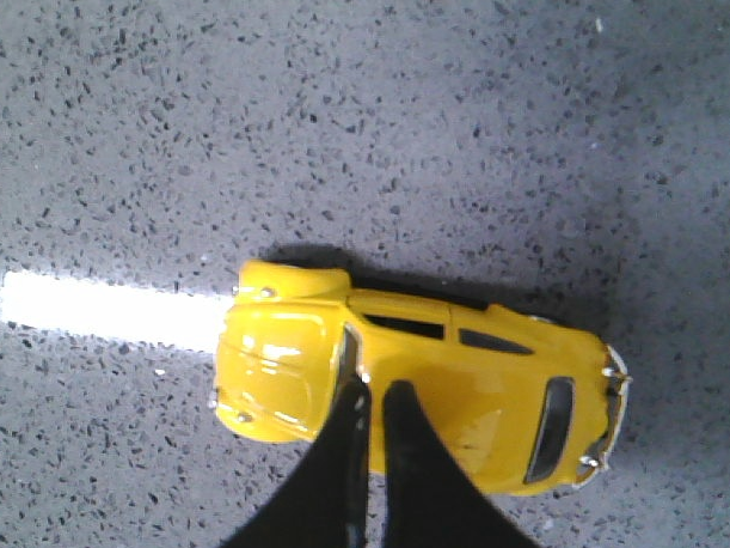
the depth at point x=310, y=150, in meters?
0.17 m
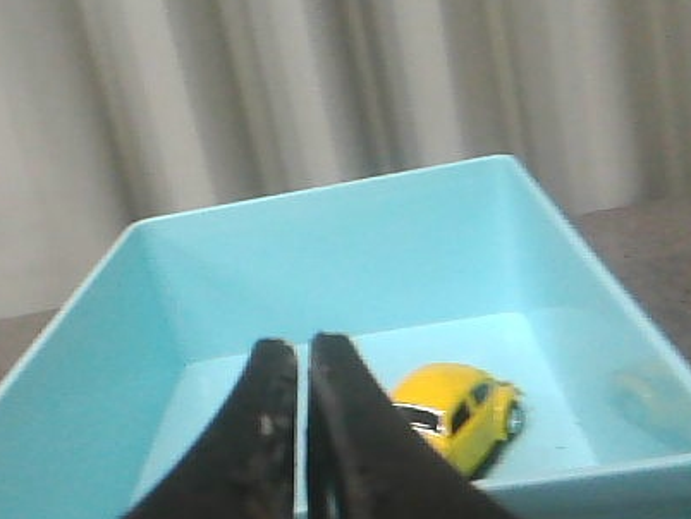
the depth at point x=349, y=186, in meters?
0.50 m
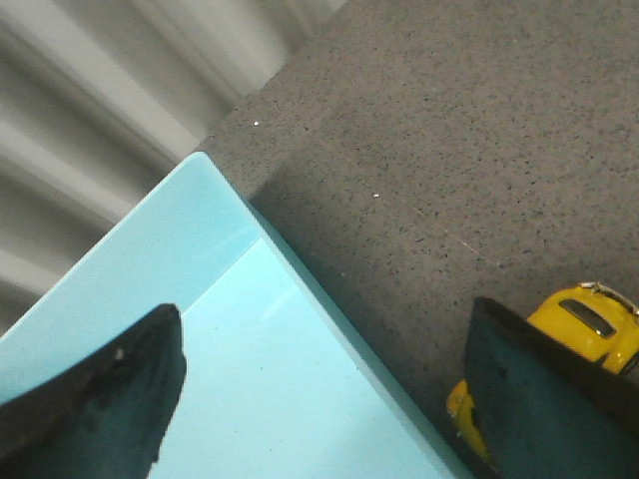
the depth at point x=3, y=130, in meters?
0.43 m
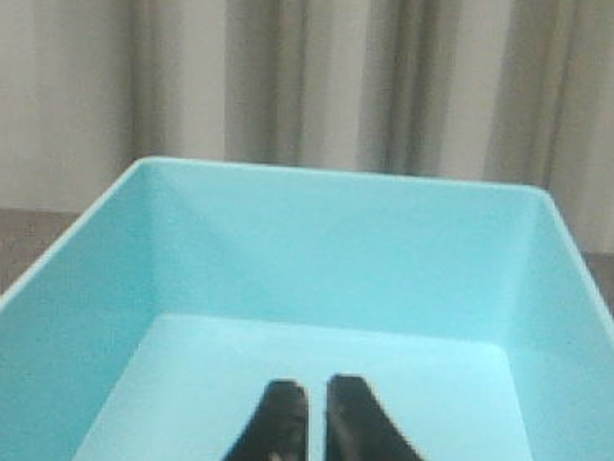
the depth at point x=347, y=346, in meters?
0.48 m
